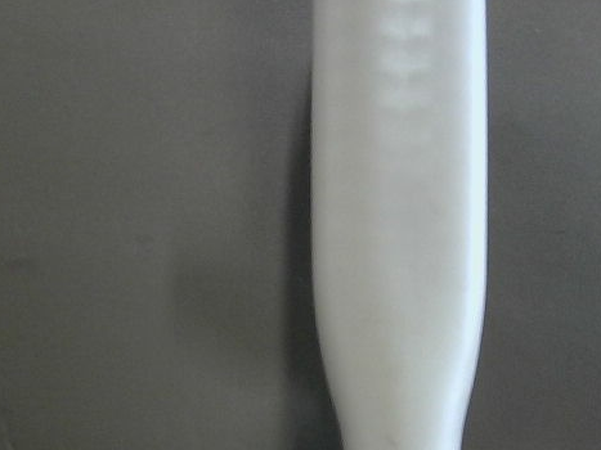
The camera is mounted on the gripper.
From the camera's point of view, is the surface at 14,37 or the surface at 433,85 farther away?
The surface at 14,37
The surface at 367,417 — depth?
13 cm
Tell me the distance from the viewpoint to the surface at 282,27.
23 cm
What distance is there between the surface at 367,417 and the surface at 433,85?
8 cm
